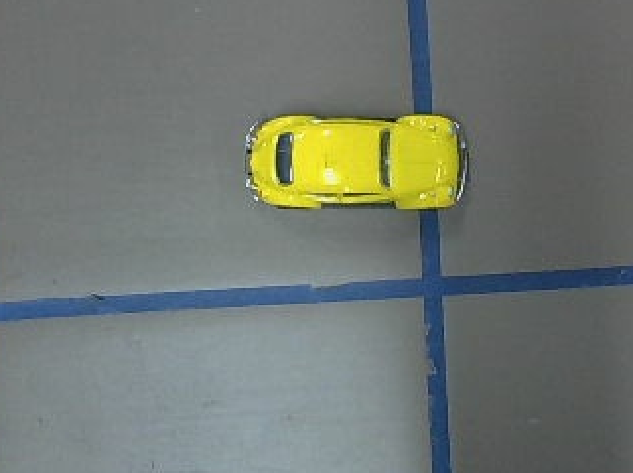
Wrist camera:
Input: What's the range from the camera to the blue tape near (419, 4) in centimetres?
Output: 47.6 cm
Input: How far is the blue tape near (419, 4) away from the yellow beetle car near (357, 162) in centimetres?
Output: 9.6 cm
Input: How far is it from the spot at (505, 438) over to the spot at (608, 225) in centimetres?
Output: 12.5 cm
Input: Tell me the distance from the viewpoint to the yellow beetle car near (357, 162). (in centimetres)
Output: 44.9 cm
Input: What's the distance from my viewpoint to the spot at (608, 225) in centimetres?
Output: 46.7 cm
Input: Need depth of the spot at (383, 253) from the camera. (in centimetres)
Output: 48.0 cm
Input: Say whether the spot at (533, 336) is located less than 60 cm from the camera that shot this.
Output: yes
